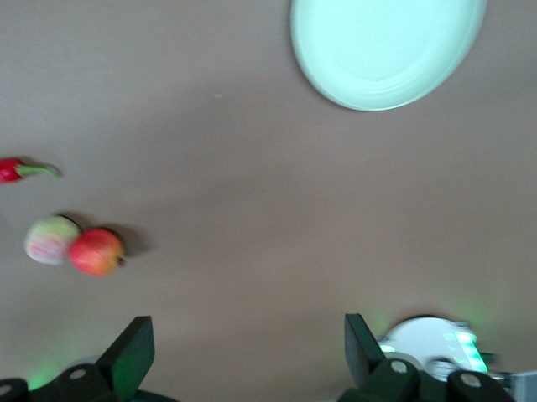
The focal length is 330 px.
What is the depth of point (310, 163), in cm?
50.8
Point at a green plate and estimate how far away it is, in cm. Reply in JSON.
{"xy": [386, 46], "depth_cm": 42.5}
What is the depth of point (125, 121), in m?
0.481
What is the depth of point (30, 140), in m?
0.495
